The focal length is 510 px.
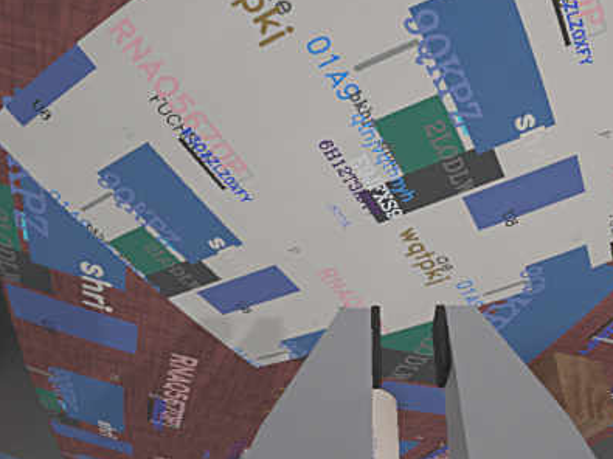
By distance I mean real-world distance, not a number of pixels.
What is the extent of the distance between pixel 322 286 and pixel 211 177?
8.1cm

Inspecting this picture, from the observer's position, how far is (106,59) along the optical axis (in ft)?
0.540

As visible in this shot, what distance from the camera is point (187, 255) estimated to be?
238mm

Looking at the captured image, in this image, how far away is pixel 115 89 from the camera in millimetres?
173

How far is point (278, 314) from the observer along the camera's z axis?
0.267m

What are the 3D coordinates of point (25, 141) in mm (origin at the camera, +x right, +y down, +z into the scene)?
(-121, -36, 194)

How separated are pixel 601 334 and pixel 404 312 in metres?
0.132

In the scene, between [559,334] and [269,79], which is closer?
[269,79]

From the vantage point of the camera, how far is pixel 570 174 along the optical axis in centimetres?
18.6

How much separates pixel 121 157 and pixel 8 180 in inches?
2.66

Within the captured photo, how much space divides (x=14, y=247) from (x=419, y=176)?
0.699ft

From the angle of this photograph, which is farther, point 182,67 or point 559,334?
point 559,334

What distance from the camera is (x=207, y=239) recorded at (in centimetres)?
22.8

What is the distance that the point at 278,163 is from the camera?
19.4 centimetres

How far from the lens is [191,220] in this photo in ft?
0.723

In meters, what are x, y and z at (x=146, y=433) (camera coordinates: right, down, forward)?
(-0.150, 0.188, 0.430)
